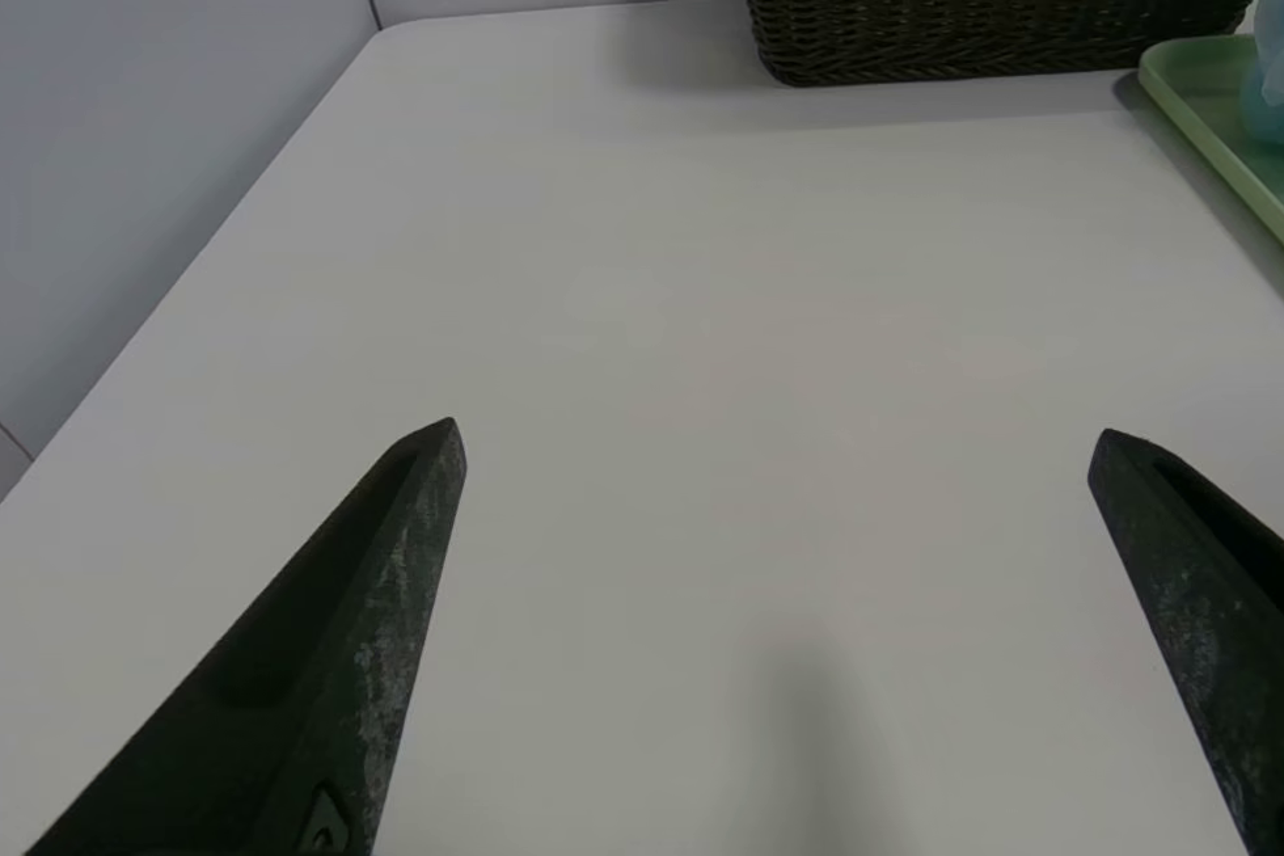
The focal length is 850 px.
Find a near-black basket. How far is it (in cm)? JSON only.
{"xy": [830, 41], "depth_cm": 40.8}
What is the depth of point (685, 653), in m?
0.20
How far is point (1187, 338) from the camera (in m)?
0.27
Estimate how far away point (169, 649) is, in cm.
21.3
